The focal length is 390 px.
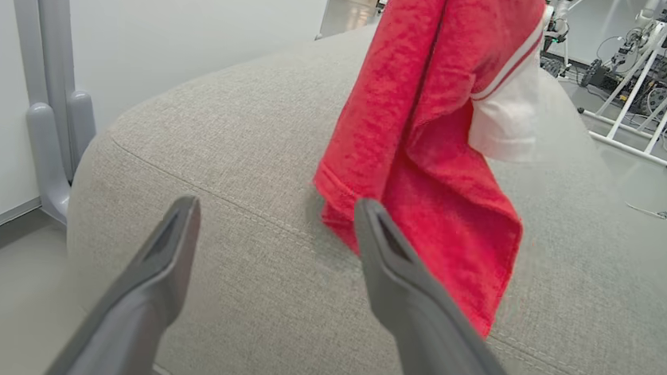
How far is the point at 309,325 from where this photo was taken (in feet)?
0.899

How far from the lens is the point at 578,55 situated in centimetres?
328.8

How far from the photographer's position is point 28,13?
43.8 cm

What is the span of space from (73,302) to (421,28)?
57.0 cm

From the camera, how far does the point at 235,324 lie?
292 millimetres

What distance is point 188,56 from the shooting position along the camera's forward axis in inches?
30.36

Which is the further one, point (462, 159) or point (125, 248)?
point (125, 248)

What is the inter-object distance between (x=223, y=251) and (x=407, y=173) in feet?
0.476

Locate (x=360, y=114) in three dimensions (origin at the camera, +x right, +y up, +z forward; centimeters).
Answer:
(1.6, 4.6, 24.8)

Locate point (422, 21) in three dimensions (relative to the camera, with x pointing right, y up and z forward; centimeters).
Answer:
(5.0, 9.5, 23.3)

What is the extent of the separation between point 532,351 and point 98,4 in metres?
0.663

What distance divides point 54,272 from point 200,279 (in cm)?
41.4

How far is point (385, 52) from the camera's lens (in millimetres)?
240

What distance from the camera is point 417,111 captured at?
25.0 cm

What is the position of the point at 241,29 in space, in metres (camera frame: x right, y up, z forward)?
(-0.219, 0.382, 0.916)

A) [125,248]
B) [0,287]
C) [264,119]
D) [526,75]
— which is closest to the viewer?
[526,75]

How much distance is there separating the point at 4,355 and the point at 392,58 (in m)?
0.566

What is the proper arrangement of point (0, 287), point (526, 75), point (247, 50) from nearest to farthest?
point (526, 75)
point (0, 287)
point (247, 50)

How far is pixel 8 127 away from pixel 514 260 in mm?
610

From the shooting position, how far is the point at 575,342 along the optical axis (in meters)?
0.265

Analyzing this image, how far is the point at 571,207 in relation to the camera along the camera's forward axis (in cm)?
38.0

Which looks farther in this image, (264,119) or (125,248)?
(264,119)

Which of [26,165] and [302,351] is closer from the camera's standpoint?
[302,351]
